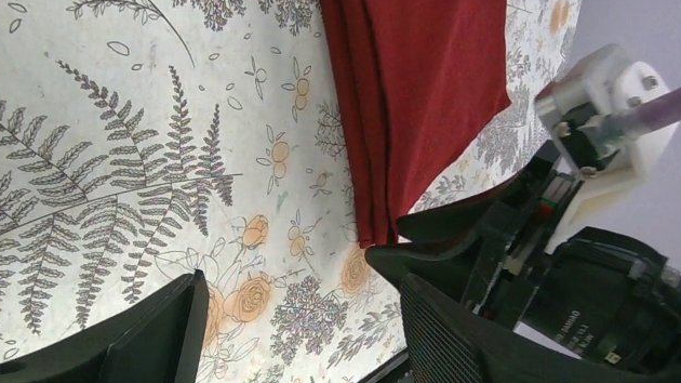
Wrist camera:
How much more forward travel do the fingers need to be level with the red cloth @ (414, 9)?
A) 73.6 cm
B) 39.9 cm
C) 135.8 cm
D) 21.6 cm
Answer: D)
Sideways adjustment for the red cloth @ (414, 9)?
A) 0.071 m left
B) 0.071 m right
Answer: B)
